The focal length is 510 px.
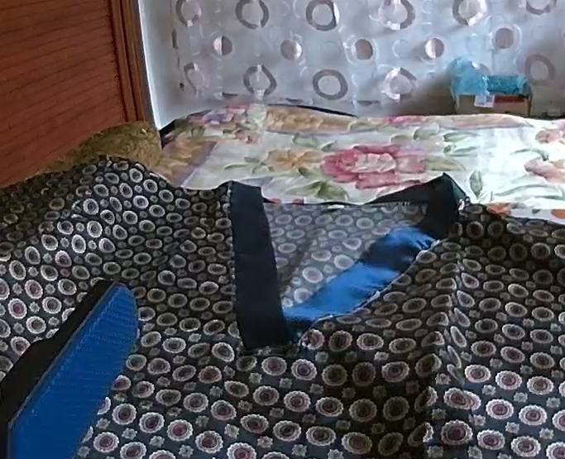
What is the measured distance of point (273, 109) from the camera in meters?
1.606

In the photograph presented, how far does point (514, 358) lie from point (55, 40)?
1.247 metres

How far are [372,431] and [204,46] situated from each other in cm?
231.4

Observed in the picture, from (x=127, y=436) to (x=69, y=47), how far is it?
1.199m

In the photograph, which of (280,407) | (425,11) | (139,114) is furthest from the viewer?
(425,11)

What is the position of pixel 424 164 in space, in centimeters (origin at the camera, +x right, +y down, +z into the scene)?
(33.4, -15.1, 119.4)

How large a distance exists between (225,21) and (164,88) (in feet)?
1.567

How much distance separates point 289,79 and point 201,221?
1.905 m

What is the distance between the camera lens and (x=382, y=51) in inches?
82.36

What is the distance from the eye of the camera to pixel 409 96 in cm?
214.7

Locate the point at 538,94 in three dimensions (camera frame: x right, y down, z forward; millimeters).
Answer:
(1079, -551, 1966)

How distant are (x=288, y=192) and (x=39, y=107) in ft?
2.084

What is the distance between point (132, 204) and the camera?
0.506 m

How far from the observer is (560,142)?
1201 mm

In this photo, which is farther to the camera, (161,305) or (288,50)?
(288,50)

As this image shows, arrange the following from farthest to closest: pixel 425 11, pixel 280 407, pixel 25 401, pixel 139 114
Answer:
pixel 425 11
pixel 139 114
pixel 280 407
pixel 25 401

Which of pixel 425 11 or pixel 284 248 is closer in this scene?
pixel 284 248

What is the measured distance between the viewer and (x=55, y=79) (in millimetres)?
1183

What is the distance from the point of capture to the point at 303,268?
1.280 feet

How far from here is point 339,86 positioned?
2215mm

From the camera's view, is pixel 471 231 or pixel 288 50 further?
pixel 288 50

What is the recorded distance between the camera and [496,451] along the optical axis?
22.2cm

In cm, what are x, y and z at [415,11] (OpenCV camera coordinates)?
(54.1, -89.6, 197.4)
